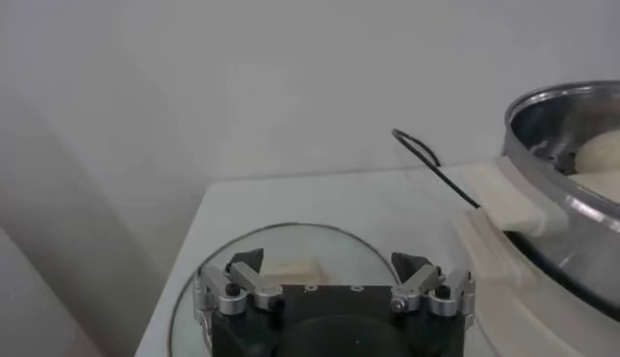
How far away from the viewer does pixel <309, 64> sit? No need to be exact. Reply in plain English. Maybe 51 centimetres.
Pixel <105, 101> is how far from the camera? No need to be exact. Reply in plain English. Somewhere near 53 centimetres.
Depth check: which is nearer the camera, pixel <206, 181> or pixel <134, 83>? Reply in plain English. pixel <134, 83>
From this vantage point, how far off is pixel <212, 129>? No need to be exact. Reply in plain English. 56 centimetres, roughly.
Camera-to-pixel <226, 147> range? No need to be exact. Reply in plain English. Roughly 59 centimetres.
